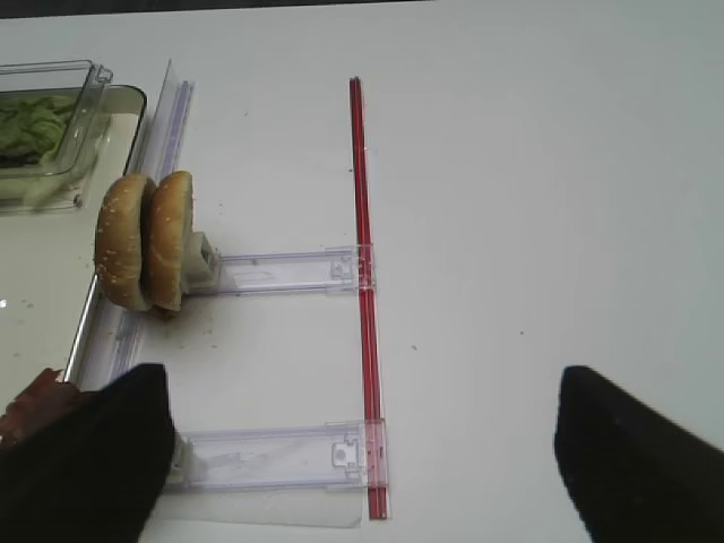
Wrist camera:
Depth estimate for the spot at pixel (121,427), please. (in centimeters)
~9.7 cm
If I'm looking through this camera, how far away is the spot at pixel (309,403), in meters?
~0.349 m
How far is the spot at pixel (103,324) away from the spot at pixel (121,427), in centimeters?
~32.1 cm
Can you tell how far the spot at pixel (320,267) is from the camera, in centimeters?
~41.0 cm
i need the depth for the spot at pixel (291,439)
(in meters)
~0.336 m
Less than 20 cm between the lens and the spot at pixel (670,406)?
no
